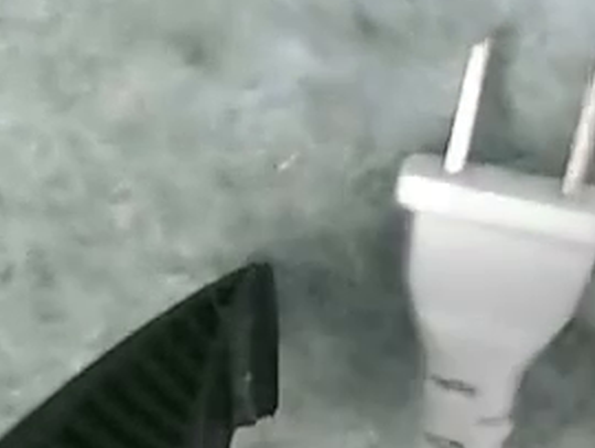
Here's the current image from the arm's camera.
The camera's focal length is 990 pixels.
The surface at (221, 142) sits 11.7 centimetres from the camera.
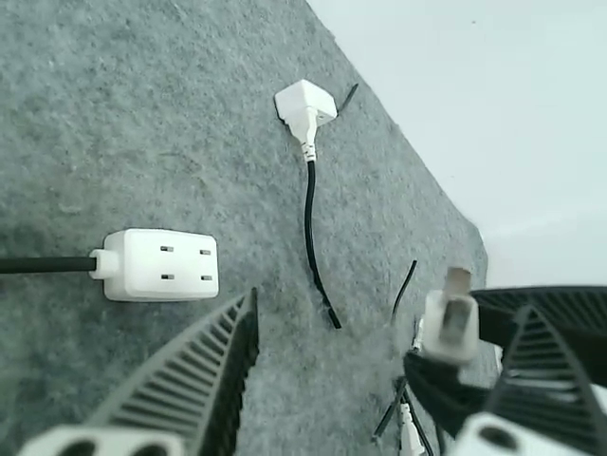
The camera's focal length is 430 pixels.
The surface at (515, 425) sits 7.3 centimetres from the camera.
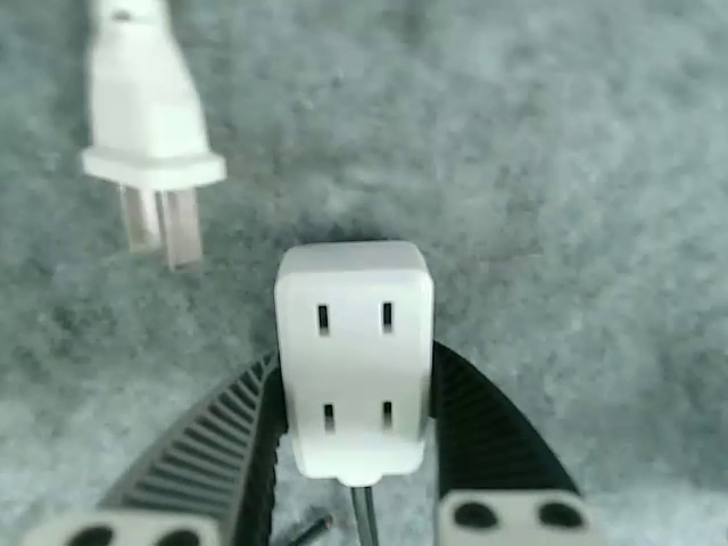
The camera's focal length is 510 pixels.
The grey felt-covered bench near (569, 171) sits 11.8 centimetres from the camera.
